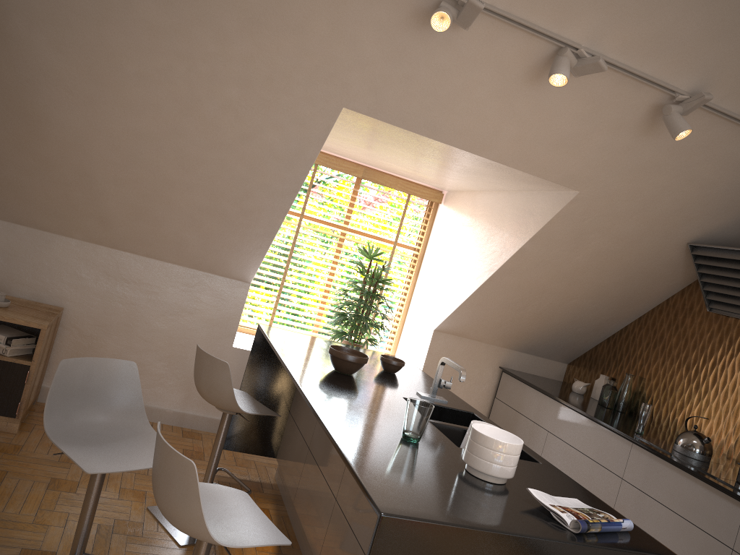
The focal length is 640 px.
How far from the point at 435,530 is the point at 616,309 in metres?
3.39

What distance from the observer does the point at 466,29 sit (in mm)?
2724

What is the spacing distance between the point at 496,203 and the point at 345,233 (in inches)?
51.5

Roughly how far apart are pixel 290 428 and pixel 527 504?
2.14 m

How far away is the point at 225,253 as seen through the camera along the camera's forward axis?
421 cm

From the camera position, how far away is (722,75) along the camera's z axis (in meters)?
2.99

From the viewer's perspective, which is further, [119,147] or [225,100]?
[119,147]

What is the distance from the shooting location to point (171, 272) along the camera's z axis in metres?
4.33

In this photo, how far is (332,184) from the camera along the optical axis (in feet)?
17.4

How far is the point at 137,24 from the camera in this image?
2.86 meters

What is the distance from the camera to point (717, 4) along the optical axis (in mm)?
2706

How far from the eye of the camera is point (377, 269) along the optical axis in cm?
486

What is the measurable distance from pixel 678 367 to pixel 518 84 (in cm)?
238

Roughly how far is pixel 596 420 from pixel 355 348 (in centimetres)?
155

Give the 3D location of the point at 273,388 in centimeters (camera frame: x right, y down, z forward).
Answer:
(-60, 86, 398)

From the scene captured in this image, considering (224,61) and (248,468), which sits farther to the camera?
(248,468)

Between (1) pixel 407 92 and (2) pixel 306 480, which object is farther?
(2) pixel 306 480

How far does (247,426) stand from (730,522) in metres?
2.63

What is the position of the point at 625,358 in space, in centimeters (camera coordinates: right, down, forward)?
(188, 80, 472)

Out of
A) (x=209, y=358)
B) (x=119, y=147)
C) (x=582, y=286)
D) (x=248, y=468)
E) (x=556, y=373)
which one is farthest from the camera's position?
(x=556, y=373)

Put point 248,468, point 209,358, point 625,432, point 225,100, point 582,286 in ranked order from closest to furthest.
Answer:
point 209,358 < point 225,100 < point 625,432 < point 248,468 < point 582,286

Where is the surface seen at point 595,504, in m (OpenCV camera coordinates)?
(0.78, 0.88, 2.21)

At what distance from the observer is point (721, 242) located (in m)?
3.98
